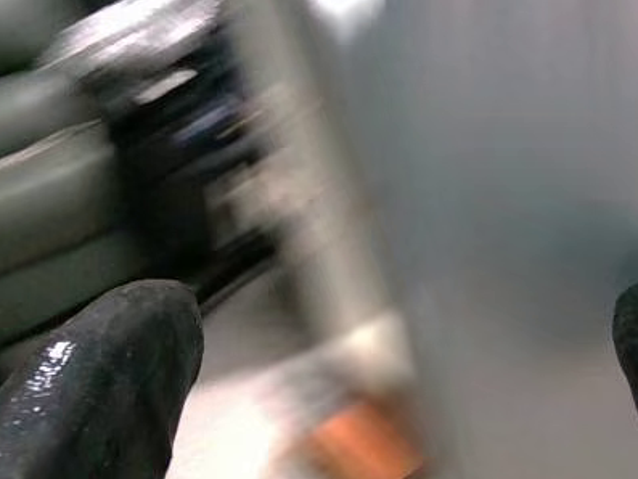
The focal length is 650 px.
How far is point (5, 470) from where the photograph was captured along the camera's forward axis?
2.30 inches

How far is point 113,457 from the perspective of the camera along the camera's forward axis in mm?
68

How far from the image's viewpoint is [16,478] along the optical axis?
0.058m

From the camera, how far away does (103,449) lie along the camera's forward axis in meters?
0.067

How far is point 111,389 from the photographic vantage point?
7.0 centimetres

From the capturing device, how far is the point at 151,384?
0.259ft

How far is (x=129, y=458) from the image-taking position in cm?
7.2

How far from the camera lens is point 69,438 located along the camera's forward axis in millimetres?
63

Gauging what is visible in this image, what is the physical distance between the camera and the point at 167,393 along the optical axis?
85 millimetres
